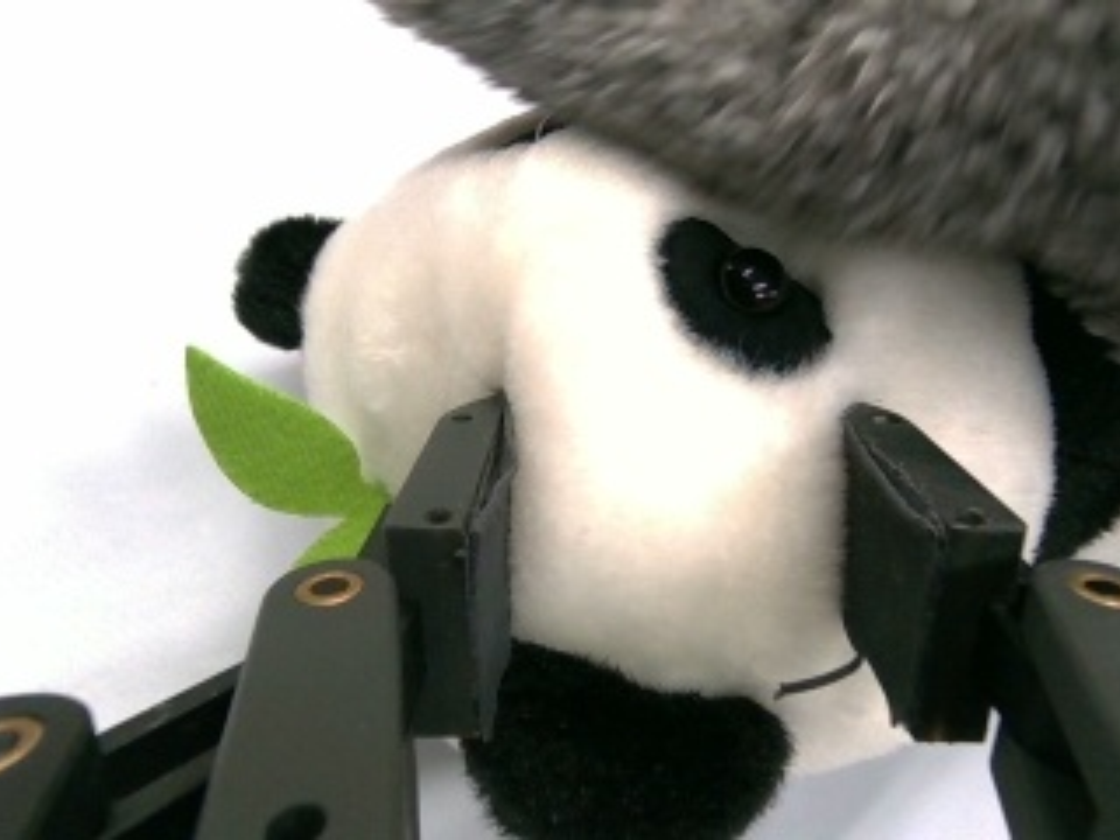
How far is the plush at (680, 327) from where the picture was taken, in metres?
0.097 metres.
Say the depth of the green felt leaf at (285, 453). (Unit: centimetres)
12.2 centimetres.
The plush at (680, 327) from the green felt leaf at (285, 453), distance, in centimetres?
6.8 centimetres.
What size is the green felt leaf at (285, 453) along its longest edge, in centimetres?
3.1 centimetres.
